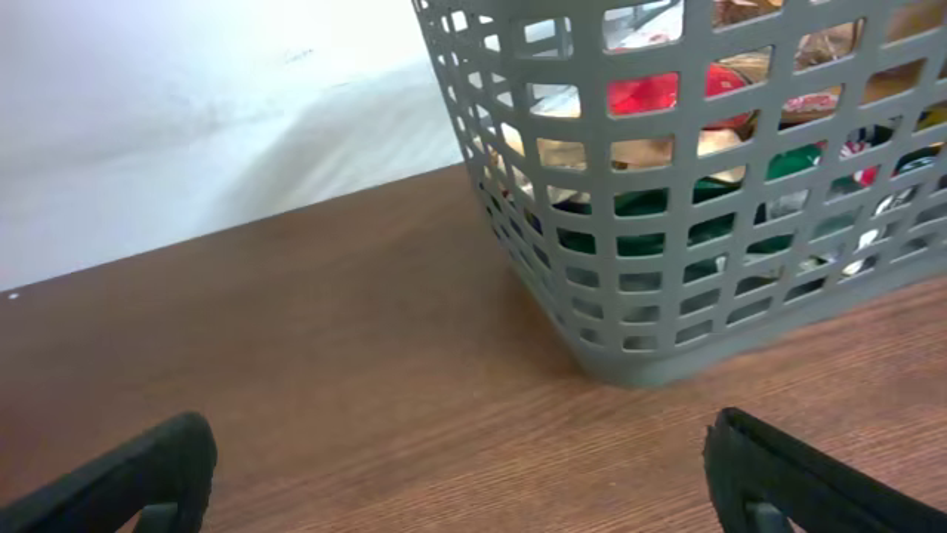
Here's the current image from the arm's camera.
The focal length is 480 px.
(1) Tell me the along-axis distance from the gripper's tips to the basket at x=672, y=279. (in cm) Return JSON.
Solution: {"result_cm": 13.5}
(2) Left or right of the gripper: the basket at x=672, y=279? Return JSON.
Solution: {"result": "right"}
